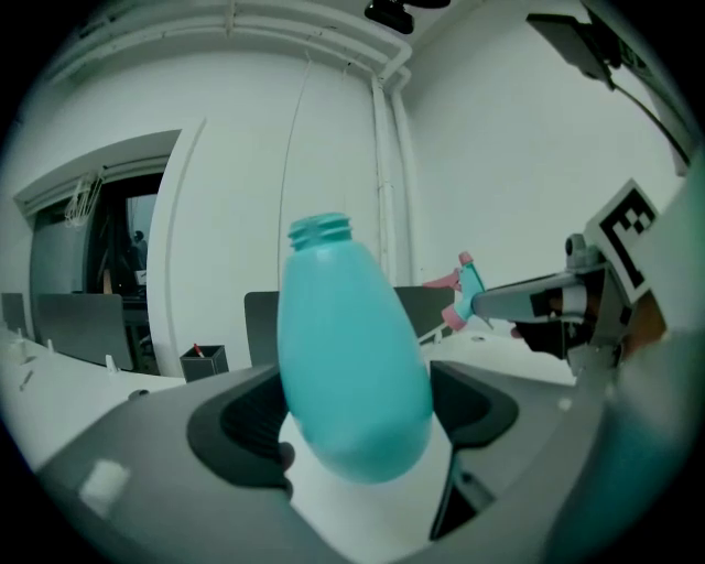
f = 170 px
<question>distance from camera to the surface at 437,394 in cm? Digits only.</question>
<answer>6.6</answer>
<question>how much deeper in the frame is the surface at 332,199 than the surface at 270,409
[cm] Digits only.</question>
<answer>69.3</answer>
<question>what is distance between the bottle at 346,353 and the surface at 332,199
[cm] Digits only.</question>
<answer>81.9</answer>
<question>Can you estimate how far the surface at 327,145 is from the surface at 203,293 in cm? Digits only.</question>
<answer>91.3</answer>
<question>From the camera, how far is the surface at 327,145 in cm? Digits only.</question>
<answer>73.4</answer>
